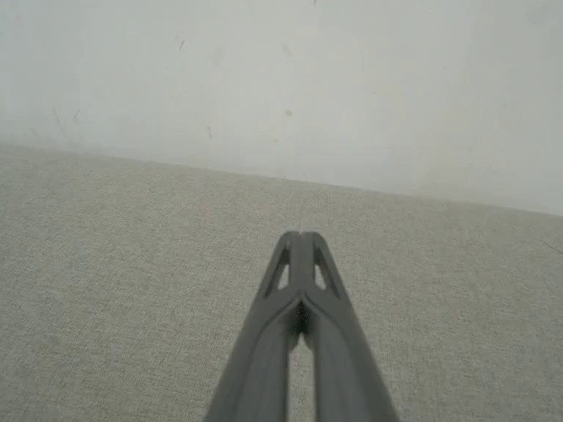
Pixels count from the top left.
Question: Any idea how far the surface at x=42, y=183 is from the surface at x=60, y=290? Give it in cm.
Answer: ~18.5 centimeters

Question: Any idea how far the surface at x=278, y=113 is from the surface at x=447, y=268? Give it in cm.
Answer: ~32.6 centimeters

Question: Any idea how far the surface at x=316, y=169 is from the surface at x=430, y=1? Give it in cm.
Answer: ~27.7 centimeters

Question: Is the surface at x=316, y=169 less than 30 centimeters away from where the picture was taken?
Answer: no

Question: How far into the scene is the surface at x=365, y=154, counting from the camera? Give it in cm.
Answer: ~54.3 centimeters

Question: What's the distance to the surface at x=60, y=290 from the camera position? Give it in cm.
Answer: ~28.0 centimeters

Question: Could you estimate how far the surface at x=278, y=113 is from the camera? Give it in cm.
Answer: ~53.4 centimeters

Question: Measured from the camera, is the surface at x=42, y=183 farther than the surface at x=447, y=268?
Answer: yes

